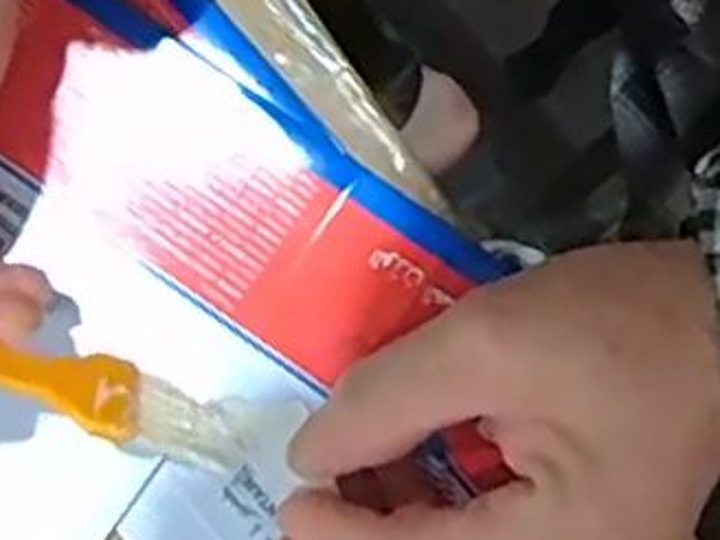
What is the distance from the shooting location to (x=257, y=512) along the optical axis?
0.326 meters

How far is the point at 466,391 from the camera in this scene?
0.272m

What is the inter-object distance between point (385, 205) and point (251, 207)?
1.39 inches

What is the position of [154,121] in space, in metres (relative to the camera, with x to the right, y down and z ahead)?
(-0.055, -0.040, 0.333)

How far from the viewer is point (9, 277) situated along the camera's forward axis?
0.977ft

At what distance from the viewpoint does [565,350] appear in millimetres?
266

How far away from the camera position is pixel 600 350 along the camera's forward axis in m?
0.265

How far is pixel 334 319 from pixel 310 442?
0.043 metres

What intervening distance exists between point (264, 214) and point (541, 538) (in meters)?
0.116

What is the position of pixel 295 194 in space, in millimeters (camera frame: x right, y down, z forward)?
(-17, -20, 327)

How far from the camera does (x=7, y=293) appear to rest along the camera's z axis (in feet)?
0.965

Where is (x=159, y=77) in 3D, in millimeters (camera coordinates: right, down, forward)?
(-54, -52, 331)

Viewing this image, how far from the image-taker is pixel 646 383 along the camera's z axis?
0.265 m

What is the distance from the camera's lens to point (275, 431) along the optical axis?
0.310 m

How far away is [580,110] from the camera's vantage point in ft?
3.084
